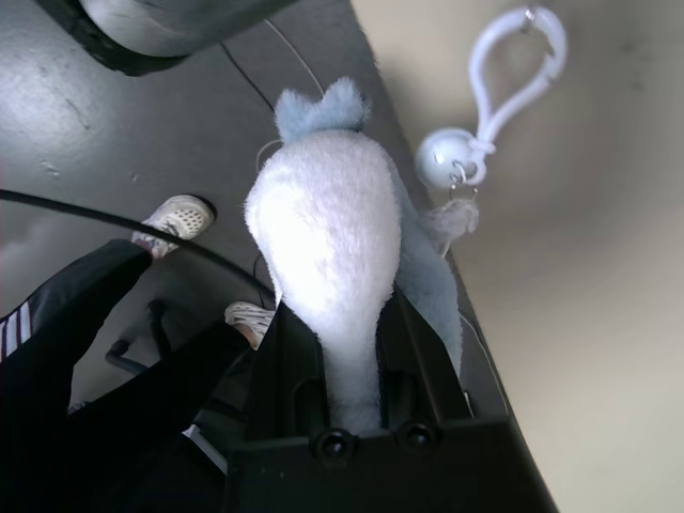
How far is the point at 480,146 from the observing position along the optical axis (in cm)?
18.8

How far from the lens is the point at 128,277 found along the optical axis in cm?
87.0

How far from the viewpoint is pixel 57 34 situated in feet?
2.72

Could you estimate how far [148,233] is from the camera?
3.232 ft

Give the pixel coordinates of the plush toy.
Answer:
(326, 219)

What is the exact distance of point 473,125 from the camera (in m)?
0.19

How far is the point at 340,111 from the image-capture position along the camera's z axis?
122 mm
